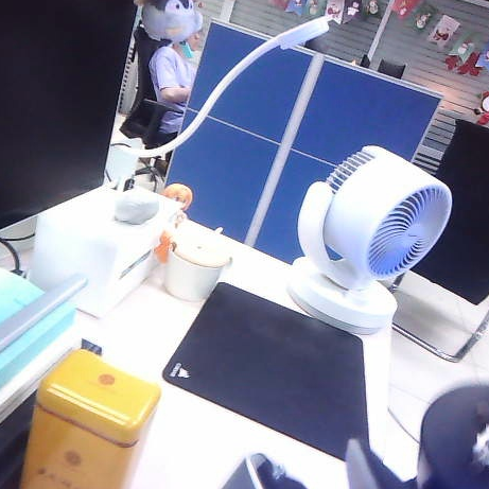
i wonder if the white fan located at 380,210 is wider than 40 cm
True or false?
False
Please tell me the depth of the white fan located at 380,210 as seen from the camera. Report lengths in centimeters. Number only.
75.5
The yellow tin located at 94,408 from the white fan located at 380,210, distance? Report lengths in centimeters. Number only.
56.6
Distance of the yellow tin from the lens? Report lengths in centimeters. Number only.
35.0
